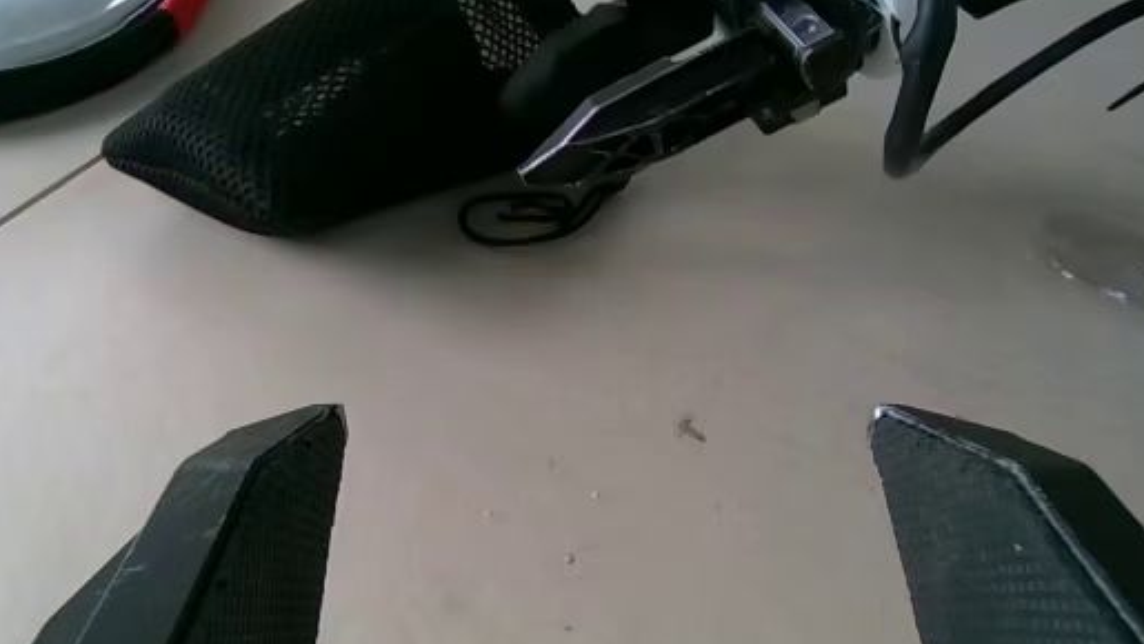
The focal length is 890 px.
### How about the black pouch at (354, 107), does it exceed 3 centimetres across? Reply YES or NO.
YES

### I want to know how far the black pouch at (354, 107) is from the camera. Report lengths in cm.
24.6 centimetres

### Give the true size of the black pouch at (354, 107) along its longest axis. Report lengths in cm.
13.8 centimetres

